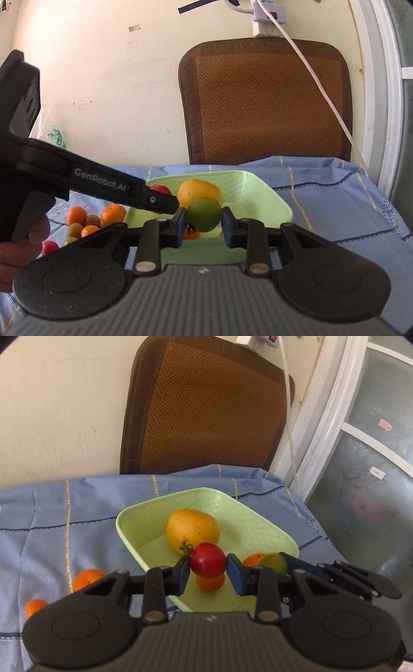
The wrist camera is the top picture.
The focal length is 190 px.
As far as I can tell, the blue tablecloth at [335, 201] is 26.7 cm from the camera.
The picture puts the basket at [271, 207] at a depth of 22.0 cm.
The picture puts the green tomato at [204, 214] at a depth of 13.5 cm.
